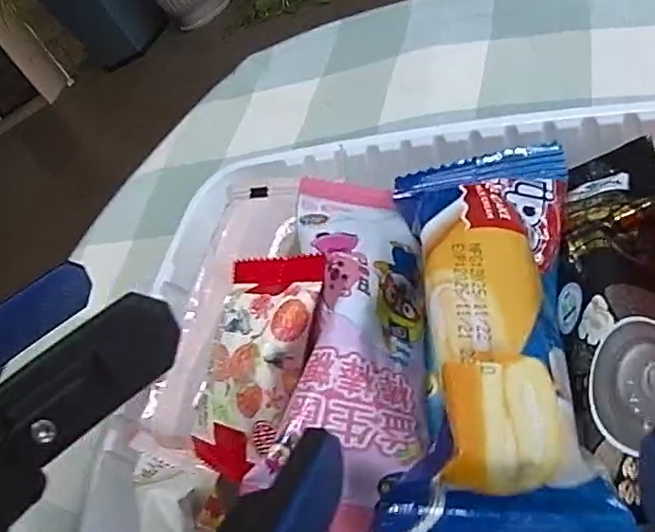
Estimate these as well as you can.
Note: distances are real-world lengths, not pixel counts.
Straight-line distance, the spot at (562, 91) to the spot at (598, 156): 7.3 cm.
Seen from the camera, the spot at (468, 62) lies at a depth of 28.5 cm.
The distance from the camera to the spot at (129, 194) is 38.8 cm.
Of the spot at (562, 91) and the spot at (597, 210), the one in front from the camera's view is the spot at (597, 210).
